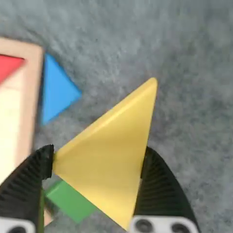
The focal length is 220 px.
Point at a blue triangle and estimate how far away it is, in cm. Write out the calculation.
Location: (57, 92)
Edges: (43, 88), (80, 91)
Apparent size = sqrt((80 - 43)^2 + (91 - 88)^2) = 37 px
Actual size ≈ 2.5 cm
Depth = focal length * actual size / apparent size = 220 * 2.5 / 37 = 14.9 cm
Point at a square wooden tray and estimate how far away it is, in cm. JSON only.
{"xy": [32, 97], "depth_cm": 14.7}
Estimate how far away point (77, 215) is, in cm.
16.7
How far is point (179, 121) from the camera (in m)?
0.17
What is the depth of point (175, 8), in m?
0.15
